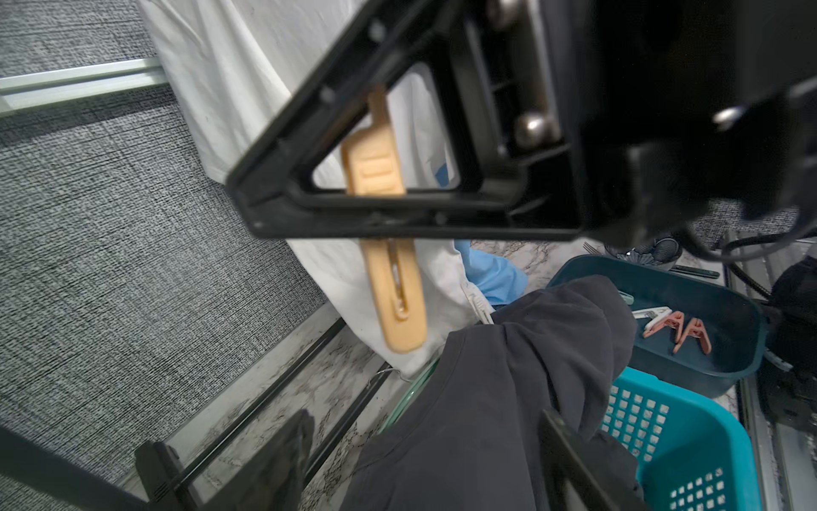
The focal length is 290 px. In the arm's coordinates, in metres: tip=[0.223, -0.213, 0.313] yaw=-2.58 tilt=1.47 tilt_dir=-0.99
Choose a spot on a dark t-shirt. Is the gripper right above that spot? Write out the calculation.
Dark t-shirt: pixel (508, 398)
Spot straight below the gripper: (417, 421)
Offset right in the image ≈ 0.056 m
Offset up in the image ≈ 0.121 m
Image right, in the arm's axes = (cos(yaw), sin(yaw)) = (cos(-2.58), sin(-2.58)) = (-0.846, -0.533)
Image up, in the arm's axes = (-sin(yaw), cos(yaw)) = (0.533, -0.846)
Move = offset right × image right + offset up × image up = 0.056 × (-0.846, -0.533) + 0.121 × (0.533, -0.846) = (0.017, -0.132) m
New position = tip + move = (0.223, -0.213) + (0.017, -0.132) = (0.240, -0.345) m
Length of the move = √(0.017² + (-0.132)²) = 0.133 m
Lined up (within 0.02 m)? 0.133 ≥ 0.02, so no
